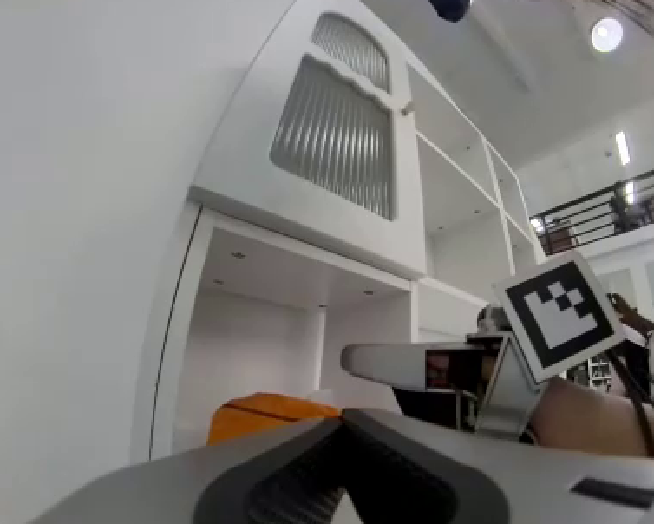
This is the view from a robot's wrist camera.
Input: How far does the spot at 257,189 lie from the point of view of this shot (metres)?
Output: about 0.234 m
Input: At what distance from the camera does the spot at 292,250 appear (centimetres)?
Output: about 26.5 cm
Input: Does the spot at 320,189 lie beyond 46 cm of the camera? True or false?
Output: false
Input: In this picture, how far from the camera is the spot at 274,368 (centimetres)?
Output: about 42.4 cm
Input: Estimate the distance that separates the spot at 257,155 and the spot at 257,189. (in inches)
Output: about 1.5 in
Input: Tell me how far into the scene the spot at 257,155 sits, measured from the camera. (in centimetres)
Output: about 24.2 cm
